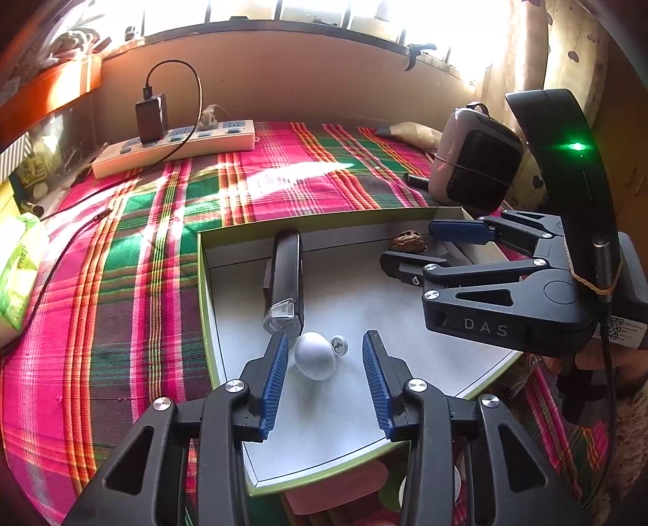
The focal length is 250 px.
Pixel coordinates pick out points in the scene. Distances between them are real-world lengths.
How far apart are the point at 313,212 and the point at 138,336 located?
180mm

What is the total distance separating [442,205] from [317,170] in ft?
0.537

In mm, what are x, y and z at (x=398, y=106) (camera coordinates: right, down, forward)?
(177, -400, 475)

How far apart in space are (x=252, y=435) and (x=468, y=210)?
1.083 ft

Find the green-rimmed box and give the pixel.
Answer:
[205,283]

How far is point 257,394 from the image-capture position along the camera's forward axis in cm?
7.2

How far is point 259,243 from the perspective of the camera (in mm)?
168

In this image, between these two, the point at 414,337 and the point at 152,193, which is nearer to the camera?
the point at 414,337

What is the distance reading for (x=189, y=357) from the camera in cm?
12.6

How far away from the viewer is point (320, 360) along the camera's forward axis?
12.0 cm

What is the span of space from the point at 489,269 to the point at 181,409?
14.4 cm

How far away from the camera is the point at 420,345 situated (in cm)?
15.6

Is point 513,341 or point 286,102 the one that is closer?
point 513,341

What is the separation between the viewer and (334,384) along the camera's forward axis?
0.131 m

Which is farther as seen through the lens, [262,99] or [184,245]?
[262,99]

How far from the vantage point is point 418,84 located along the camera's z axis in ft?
1.425

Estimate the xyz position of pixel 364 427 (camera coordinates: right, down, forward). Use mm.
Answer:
(22, 84, 117)

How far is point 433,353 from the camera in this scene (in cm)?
15.4
